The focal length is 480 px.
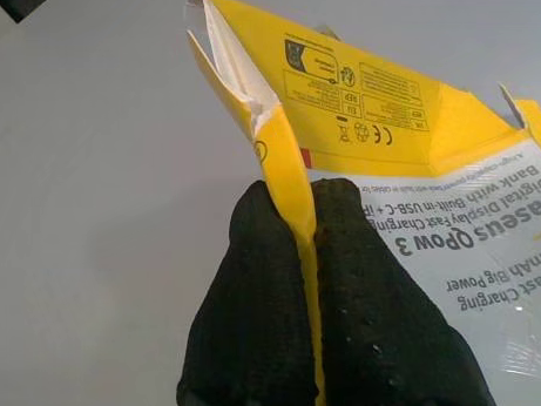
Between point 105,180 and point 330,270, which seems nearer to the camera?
point 330,270

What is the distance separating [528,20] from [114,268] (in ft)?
0.737

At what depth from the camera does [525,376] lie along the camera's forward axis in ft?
0.366

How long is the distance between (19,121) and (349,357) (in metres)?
0.385

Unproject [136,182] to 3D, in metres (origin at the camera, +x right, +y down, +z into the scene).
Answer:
(-0.073, -0.011, 0.258)

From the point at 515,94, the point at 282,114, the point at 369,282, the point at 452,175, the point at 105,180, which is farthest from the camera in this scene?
the point at 105,180

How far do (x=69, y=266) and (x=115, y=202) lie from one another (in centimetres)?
4.0

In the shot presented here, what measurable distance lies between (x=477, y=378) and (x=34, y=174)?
0.311 meters

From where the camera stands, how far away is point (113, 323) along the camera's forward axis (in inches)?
7.99

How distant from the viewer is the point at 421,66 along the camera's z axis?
0.229 metres

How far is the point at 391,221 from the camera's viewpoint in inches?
4.95

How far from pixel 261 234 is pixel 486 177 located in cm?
9.9

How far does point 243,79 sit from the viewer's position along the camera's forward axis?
95mm

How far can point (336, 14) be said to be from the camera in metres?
0.281

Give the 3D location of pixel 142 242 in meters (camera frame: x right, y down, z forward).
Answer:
(-0.060, 0.019, 0.225)

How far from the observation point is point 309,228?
81 millimetres

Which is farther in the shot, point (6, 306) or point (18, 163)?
point (18, 163)

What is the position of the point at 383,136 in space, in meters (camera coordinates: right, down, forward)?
(0.032, -0.019, 0.138)

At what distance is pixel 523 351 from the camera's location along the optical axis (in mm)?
114

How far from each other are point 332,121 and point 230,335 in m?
0.075

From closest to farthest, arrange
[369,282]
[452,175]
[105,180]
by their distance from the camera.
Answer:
[369,282] → [452,175] → [105,180]

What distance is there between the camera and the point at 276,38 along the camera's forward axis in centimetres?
11.5
